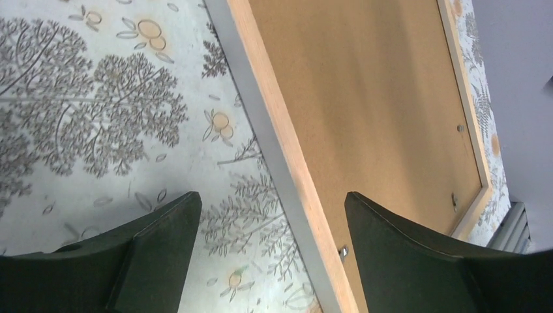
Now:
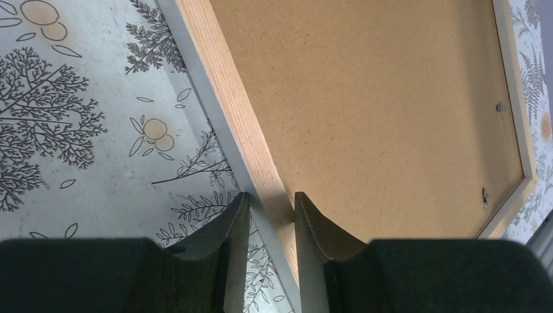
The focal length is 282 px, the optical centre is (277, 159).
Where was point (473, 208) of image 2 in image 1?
[446, 210]
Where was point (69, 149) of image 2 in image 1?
[163, 131]
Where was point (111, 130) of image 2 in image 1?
[191, 118]
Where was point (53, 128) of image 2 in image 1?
[153, 113]
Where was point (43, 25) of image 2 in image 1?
[151, 38]
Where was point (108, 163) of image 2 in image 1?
[188, 144]
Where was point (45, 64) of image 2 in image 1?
[151, 66]
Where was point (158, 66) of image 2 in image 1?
[223, 74]
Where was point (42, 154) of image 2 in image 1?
[145, 133]
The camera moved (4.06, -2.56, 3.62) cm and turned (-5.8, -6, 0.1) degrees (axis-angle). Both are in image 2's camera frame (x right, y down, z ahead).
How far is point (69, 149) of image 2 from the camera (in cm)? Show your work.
Match in image 1: (163, 131)
Lens distortion: small
Without the rotation = (163, 131) rotated by (5.8, 6, -0.1) degrees = (195, 103)
Shift in x = 195 - 69 = 126 px
Pixels from centre = 195 - 277 = -82 px
Depth = (focal length × move right - pixels from centre × move ahead) / shift = (282 × 4.06 - (-82) × 3.62) / 126 = (1144.92 - (-296.84)) / 126 = 1441.76 / 126 = 11.4 cm
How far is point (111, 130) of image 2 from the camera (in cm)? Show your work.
Match in image 1: (191, 118)
Lens distortion: small
Without the rotation = (191, 118) rotated by (5.8, 6, -0.1) degrees = (221, 90)
Shift in x = 221 - 111 = 110 px
Pixels from centre = 221 - 277 = -56 px
Depth = (focal length × move right - pixels from centre × move ahead) / shift = (282 × 4.06 - (-56) × 3.62) / 110 = (1144.92 - (-202.72)) / 110 = 1347.64 / 110 = 12.3 cm
